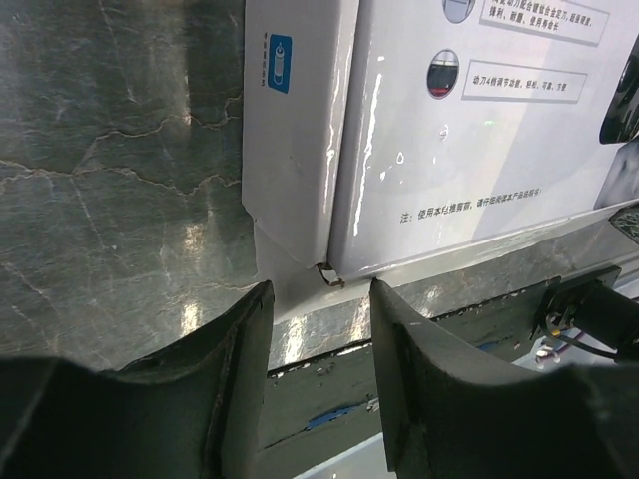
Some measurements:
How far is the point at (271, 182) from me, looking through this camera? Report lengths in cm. approximately 14 centimetres
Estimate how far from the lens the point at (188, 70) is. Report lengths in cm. approximately 13 centimetres
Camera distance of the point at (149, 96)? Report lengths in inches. approximately 5 inches
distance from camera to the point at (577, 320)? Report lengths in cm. approximately 48 centimetres
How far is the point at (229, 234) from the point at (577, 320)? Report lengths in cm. approximately 48 centimetres
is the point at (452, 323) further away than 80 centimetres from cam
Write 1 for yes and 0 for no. 0
